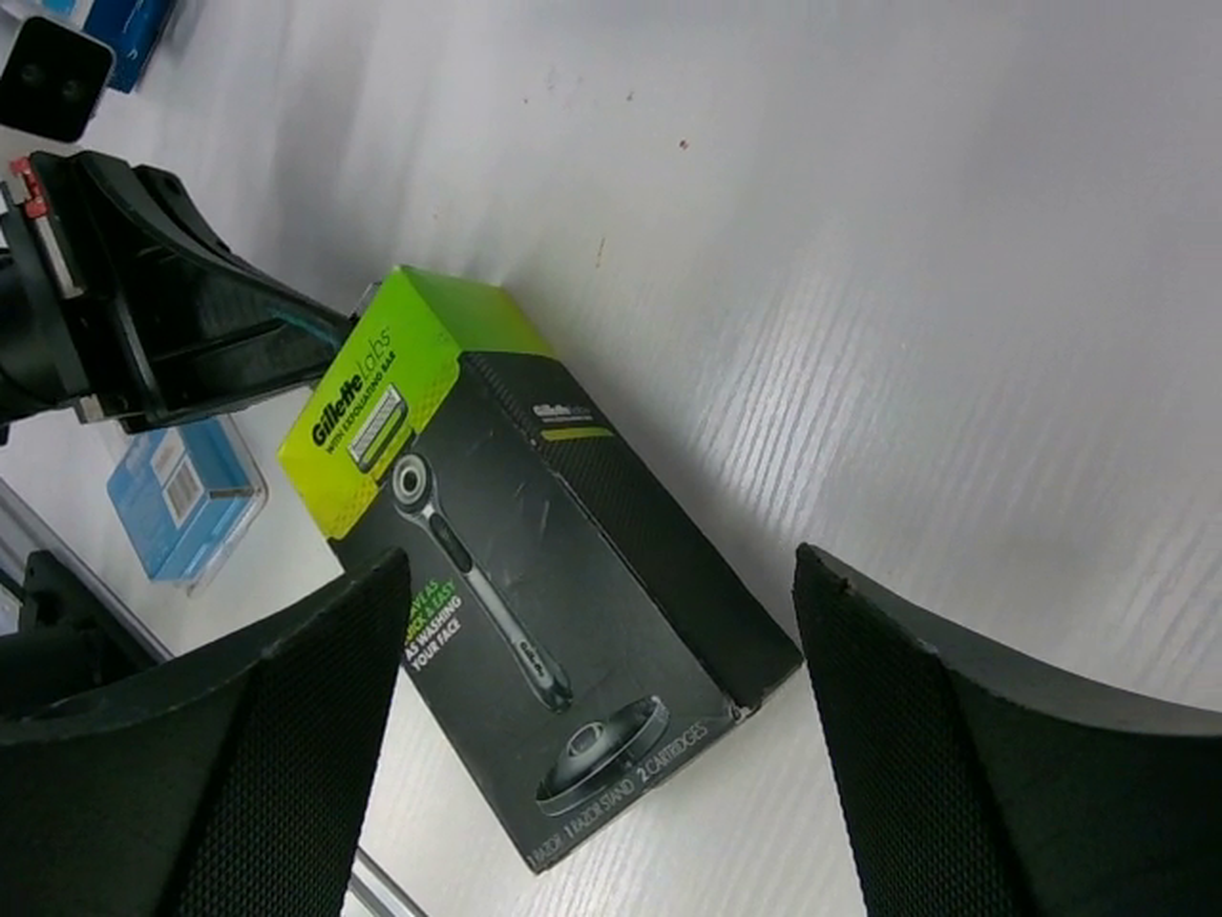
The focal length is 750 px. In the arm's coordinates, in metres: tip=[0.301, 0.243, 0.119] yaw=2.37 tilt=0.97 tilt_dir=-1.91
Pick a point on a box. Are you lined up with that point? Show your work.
Box: pixel (587, 648)
Spot straight below the gripper: (775, 519)
Gap right in the image ~ -0.039 m
Gap up in the image ~ -0.035 m
Image right, in the arm's axes = (cos(yaw), sin(yaw)) = (cos(2.37), sin(2.37)) = (-0.717, 0.697)
Image up, in the arm's axes = (-sin(yaw), cos(yaw)) = (-0.697, -0.717)
Move = gap right * image right + gap up * image up = -0.039 * (-0.717, 0.697) + (-0.035) * (-0.697, -0.717) = (0.052, -0.002) m
Goal = tip + move = (0.301, 0.243) + (0.052, -0.002) = (0.353, 0.241) m
Distance to move = sqrt(0.052**2 + (-0.002)**2) = 0.052 m
Lined up (within 0.02 m)? 0.052 >= 0.02, so no
